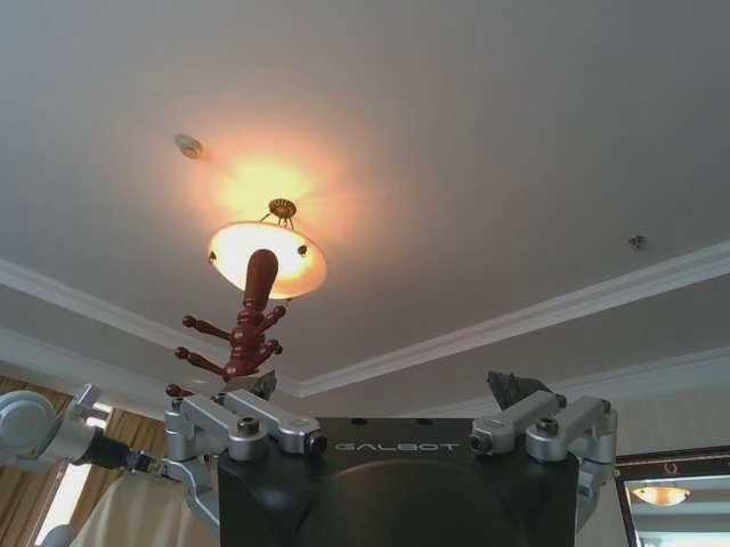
Q: What's the camera depth reading for the coat stand at column 245, row 325, in metres?
A: 1.13
Q: The coat stand at column 245, row 325 and the lit ceiling lamp at column 240, row 247: distance, in metres?
A: 0.93
Q: please estimate depth for the lit ceiling lamp at column 240, row 247
(in metres)
A: 1.99
Q: From where this photo was taken, how far away is the point at column 573, row 153, in metres?
A: 1.90
Q: Order the point at column 155, row 114 and the point at column 53, row 380 by distance to the camera: which is closest?
A: point at column 155, row 114
Q: What is the distance between the camera and the point at column 398, row 283, in metres?
A: 2.84
